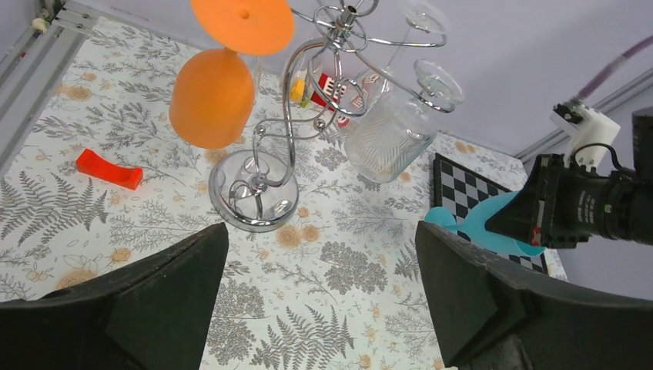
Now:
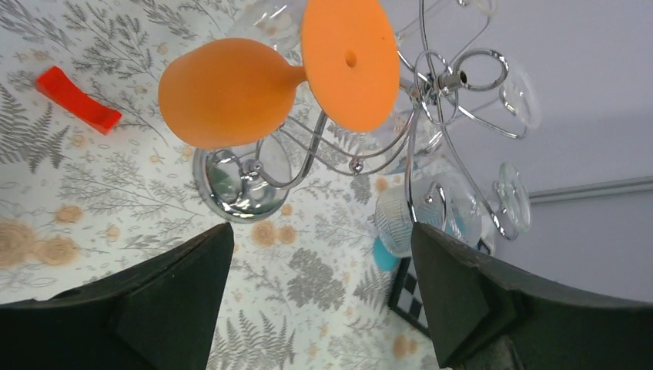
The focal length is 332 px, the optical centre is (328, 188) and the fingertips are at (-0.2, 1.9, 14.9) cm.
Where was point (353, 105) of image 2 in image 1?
[255, 39]
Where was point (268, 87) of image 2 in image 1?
[220, 72]
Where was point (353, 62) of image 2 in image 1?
[246, 16]
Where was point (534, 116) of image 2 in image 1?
[445, 24]
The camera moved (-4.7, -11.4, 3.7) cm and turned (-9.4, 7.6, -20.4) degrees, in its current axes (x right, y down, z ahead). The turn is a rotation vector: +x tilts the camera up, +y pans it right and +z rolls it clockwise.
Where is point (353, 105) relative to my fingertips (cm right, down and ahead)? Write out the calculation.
In image 1: (255, 39)
Lens distortion: small
Corrected for the turn = (255, 39) rotated by (9.4, -7.6, 20.4) degrees = (274, -65)
Shift in y = -65 - 105 = -170 px
Pixels from centre = -65 - 188 = -253 px
Depth = (focal length * move down - pixels from centre * move ahead) / shift = (332 * (-11.4) - (-253) * 3.7) / (-170) = (-3784.8 - (-936.1)) / (-170) = -2848.7 / (-170) = 16.8 cm
Right of the camera = (x - centre x) * depth / focal length = (353 - 328) * 16.8 / 332 = 1.3 cm
Down from the camera = (y - centre y) * depth / focal length = (105 - 188) * 16.8 / 332 = -4.2 cm
From the fingertips = (right, down, depth) - fingertips = (1.3, -4.2, 16.8) - (-0.2, 1.9, 14.9) = (1.5, -6.1, 1.9) cm
Would closing now pinch that exact spot? no
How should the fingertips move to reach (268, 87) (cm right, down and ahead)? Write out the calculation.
In image 1: (220, 72)
Lens distortion: small
Corrected for the turn = (220, 72) rotated by (9.4, -7.6, 20.4) degrees = (223, -44)
Shift in y = -44 - 87 = -131 px
Pixels from centre = -44 - 188 = -232 px
Depth = (focal length * move down - pixels from centre * move ahead) / shift = (332 * (-11.4) - (-232) * 3.7) / (-131) = (-3784.8 - (-858.4)) / (-131) = -2926.4 / (-131) = 22.3 cm
Right of the camera = (x - centre x) * depth / focal length = (268 - 328) * 22.3 / 332 = -4.0 cm
Down from the camera = (y - centre y) * depth / focal length = (87 - 188) * 22.3 / 332 = -6.8 cm
From the fingertips = (right, down, depth) - fingertips = (-4.0, -6.8, 22.3) - (-0.2, 1.9, 14.9) = (-3.8, -8.7, 7.4) cm
Would closing now pinch that exact spot? no
